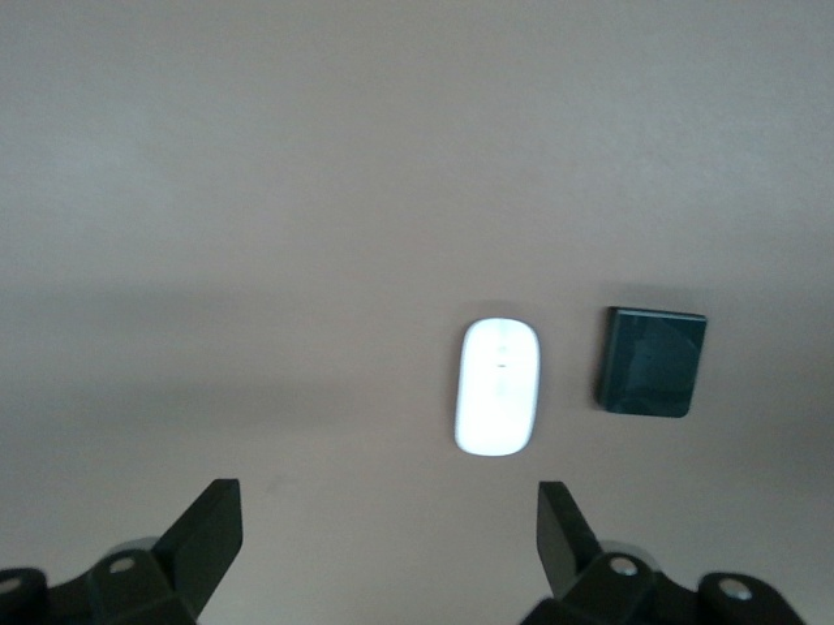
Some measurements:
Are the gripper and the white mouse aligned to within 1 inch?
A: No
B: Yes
A: No
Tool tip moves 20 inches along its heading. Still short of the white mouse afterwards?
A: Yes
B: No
B: No
